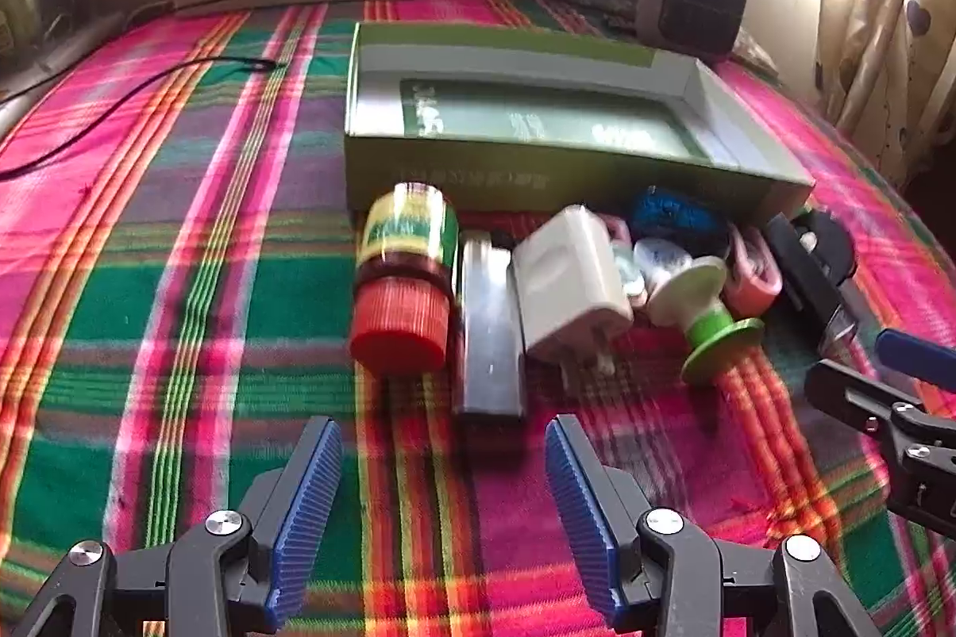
If a laser pointer's dot moved from the green-and-white spool to the red-capped jar on a screen displaying this picture, would it travel left or right?
=> left
Numbering the items starting from the image's left edge, which gets number 1, the green-and-white spool or the red-capped jar?
=> the red-capped jar
